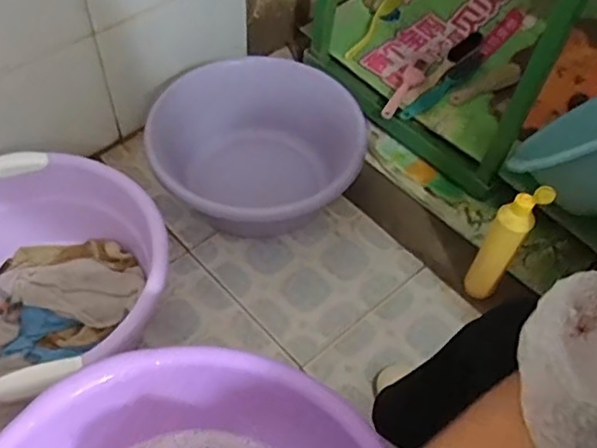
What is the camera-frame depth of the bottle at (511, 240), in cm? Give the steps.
Opposite edges: (543, 186), (469, 297)
Real size across the view ≈ 20.2 cm
Size in the image = √((543 − 469)² + (297 − 186)²) = 133 px
Focal length ≈ 600 px
Depth = focal length × real size / size in the image = 600 × 20.2 / 133 = 91.1 cm
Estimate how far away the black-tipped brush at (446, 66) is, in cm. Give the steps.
Opposite edges: (417, 87), (481, 35)
Real size across the view ≈ 16.6 cm
Size in the image = √((481 − 417)² + (87 − 35)²) = 82 px
Depth = focal length × real size / size in the image = 600 × 16.6 / 82 = 121.5 cm
